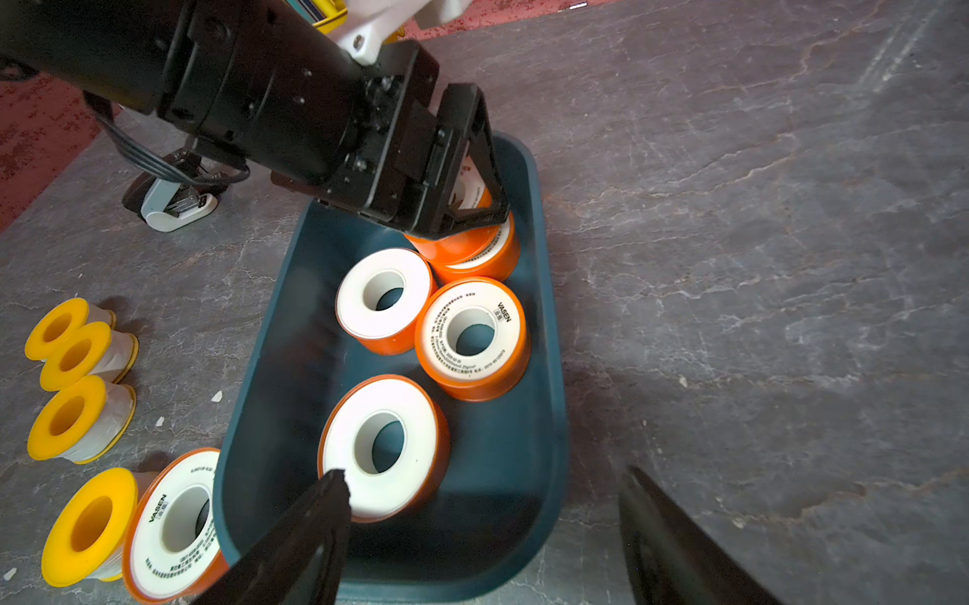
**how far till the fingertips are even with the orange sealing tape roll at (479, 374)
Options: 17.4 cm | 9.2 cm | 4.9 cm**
9.2 cm

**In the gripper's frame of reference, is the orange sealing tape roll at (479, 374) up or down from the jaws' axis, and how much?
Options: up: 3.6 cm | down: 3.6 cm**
down: 3.6 cm

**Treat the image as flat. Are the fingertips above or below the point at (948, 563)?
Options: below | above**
above

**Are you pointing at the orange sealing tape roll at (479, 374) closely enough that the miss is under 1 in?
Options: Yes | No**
No

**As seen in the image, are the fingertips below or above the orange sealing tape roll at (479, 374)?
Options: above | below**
below

